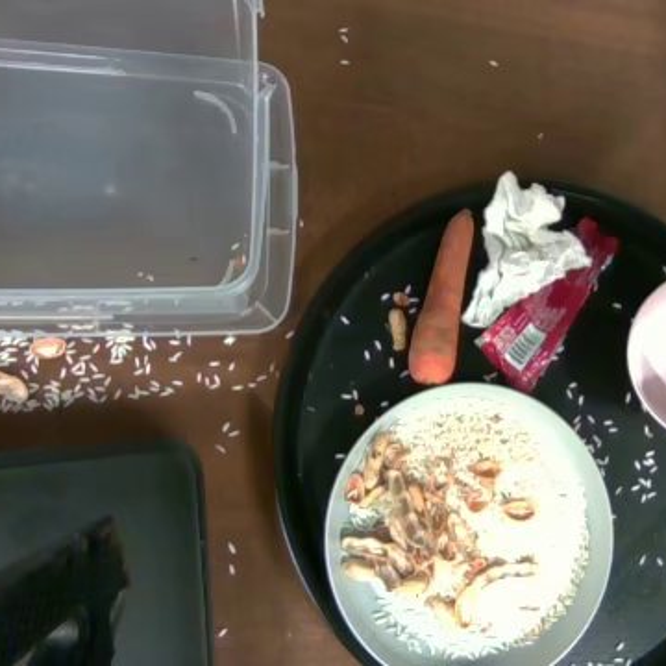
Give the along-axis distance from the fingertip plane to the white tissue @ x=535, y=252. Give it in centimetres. around 32 cm
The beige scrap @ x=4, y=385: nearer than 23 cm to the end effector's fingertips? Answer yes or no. no
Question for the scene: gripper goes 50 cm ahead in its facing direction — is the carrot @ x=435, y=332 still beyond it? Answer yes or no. no
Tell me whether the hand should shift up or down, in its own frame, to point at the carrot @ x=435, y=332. down
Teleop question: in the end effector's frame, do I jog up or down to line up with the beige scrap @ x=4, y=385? down
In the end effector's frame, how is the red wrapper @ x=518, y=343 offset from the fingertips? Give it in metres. right 0.07 m, down 0.12 m, forward 0.30 m
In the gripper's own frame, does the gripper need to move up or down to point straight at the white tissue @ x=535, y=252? down
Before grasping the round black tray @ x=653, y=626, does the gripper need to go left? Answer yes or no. no
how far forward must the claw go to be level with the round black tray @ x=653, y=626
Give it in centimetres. around 21 cm
